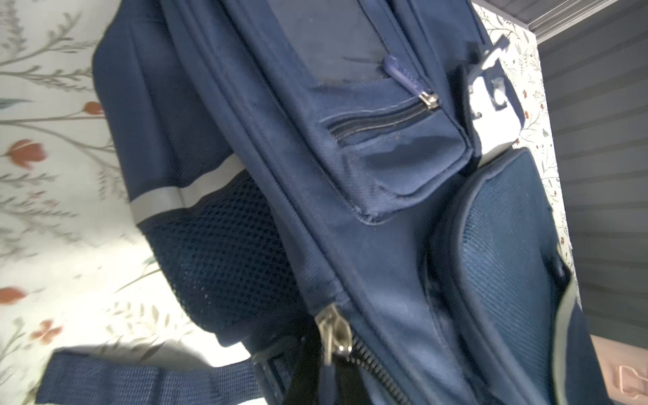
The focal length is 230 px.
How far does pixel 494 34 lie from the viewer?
409mm

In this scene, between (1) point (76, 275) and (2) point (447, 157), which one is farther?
(1) point (76, 275)

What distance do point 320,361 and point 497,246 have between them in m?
0.103

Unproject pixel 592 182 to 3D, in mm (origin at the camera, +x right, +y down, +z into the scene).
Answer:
(583, -42, 493)

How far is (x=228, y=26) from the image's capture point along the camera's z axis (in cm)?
8.7

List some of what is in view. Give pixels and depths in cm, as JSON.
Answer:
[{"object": "metal zip slider", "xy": [333, 332], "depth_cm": 7.4}]

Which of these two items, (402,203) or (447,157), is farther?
(447,157)

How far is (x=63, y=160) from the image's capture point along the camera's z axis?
0.455 feet

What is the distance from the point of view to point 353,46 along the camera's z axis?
11.3 cm

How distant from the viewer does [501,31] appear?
42.3 centimetres

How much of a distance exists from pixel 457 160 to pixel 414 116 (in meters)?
0.033

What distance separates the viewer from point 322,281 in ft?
0.232

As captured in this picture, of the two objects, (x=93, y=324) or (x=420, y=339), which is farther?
(x=93, y=324)

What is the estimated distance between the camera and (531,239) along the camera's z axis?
15.2cm

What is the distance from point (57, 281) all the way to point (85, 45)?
141mm

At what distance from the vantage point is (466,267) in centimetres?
9.4

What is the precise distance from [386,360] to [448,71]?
0.168 m

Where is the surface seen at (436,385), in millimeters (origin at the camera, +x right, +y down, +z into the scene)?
(40, 62, 82)
